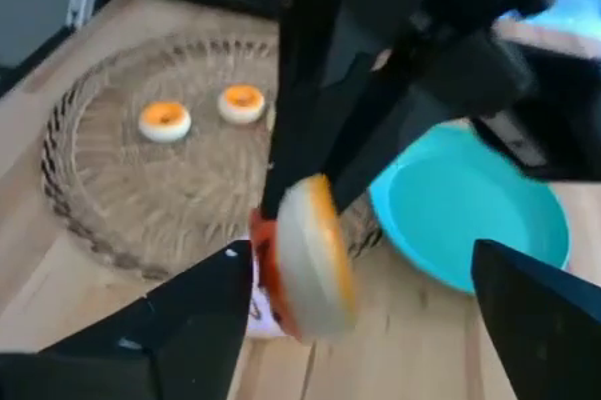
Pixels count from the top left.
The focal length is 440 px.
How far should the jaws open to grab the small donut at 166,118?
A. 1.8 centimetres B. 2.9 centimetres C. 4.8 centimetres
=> C
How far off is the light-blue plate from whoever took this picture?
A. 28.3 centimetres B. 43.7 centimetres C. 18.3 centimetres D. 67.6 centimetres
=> B
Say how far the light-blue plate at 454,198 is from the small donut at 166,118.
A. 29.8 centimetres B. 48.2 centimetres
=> A
